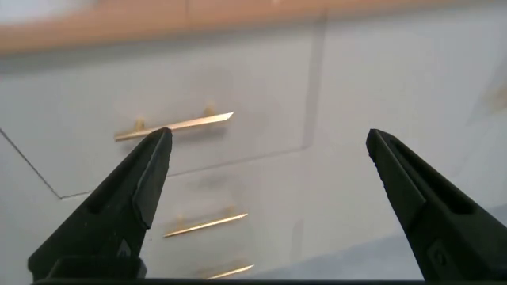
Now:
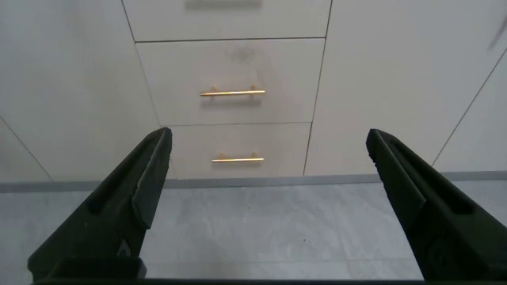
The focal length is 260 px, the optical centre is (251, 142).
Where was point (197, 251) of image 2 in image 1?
out of view
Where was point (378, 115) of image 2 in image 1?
[370, 208]
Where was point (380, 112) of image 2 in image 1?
[372, 205]
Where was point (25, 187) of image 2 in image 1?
out of view
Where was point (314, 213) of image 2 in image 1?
out of view
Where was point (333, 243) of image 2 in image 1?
out of view
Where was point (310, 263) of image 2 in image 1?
out of view
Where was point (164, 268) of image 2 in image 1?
out of view
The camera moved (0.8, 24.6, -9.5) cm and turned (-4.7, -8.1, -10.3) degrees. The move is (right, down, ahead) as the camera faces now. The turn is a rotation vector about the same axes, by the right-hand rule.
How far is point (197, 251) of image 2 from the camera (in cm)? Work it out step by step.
Same point in image 1: out of view, so can't triangulate
Estimated depth: about 80.3 cm
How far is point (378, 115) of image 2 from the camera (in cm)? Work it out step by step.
Same point in image 1: (370, 208)
Lens distortion: small
With the camera's turn undone = (370, 208) rotated by (4.7, 8.1, 10.3) degrees = (401, 214)
Disparity in y = 214 - 115 = 99 px
Pixels from centre = 214 - 142 = 72 px
Depth = (focal length * move down - pixels from centre * move ahead) / disparity = (260 * 24.6 - 72 * (-9.5)) / 99 = (6396 - (-684)) / 99 = 7080 / 99 = 71.5 cm
